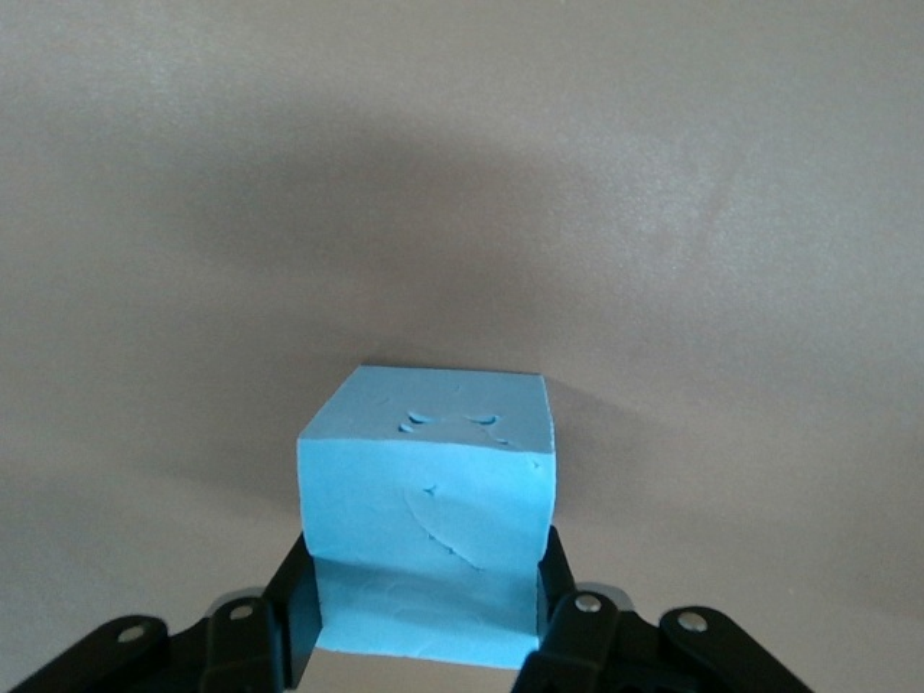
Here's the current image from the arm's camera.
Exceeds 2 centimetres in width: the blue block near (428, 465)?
yes
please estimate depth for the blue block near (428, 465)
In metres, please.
0.128 metres
